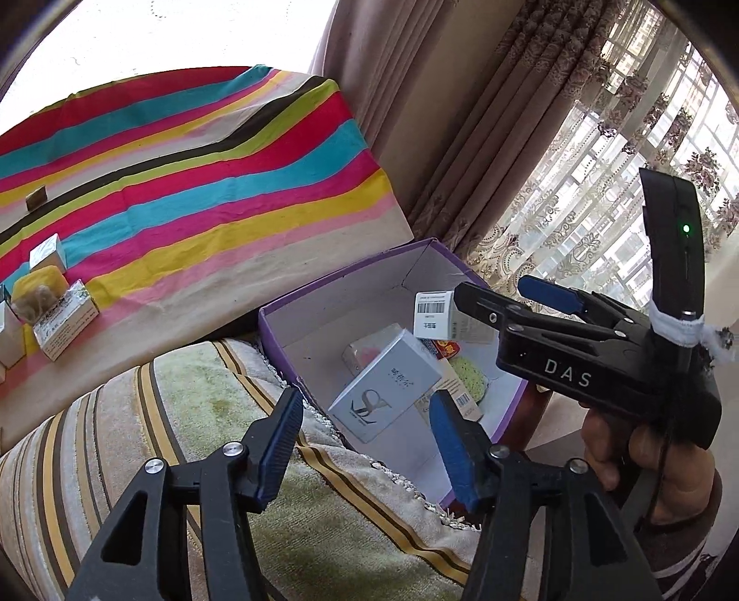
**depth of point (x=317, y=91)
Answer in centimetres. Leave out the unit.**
38.4

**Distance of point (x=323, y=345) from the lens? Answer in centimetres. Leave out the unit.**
37.2

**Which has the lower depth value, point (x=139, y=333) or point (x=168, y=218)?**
point (x=139, y=333)

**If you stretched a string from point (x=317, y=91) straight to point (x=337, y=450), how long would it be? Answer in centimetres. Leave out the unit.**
54.0

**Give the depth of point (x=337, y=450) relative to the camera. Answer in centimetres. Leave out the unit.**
14.1

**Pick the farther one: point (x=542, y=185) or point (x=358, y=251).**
point (x=542, y=185)

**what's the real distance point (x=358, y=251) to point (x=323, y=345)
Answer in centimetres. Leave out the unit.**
12.9

